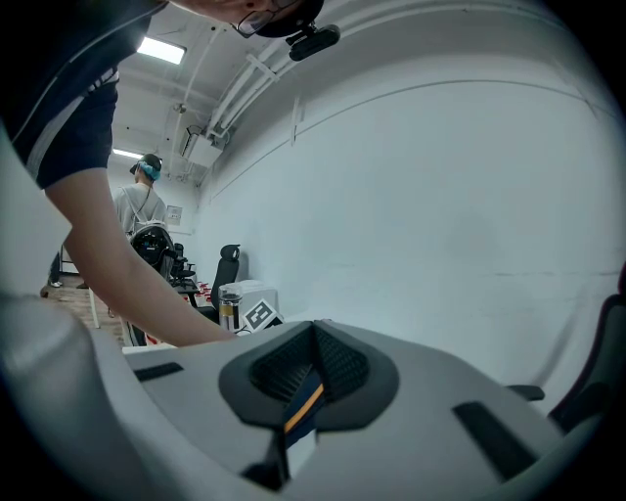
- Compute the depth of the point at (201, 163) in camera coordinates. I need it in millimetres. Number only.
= 2275
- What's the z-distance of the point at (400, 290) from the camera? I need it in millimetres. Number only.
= 575
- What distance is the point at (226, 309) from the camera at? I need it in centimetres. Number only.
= 33.7
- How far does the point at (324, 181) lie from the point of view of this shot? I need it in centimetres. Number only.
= 86.0
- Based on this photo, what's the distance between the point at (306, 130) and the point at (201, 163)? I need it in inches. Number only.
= 103.9
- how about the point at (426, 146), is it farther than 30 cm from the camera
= yes
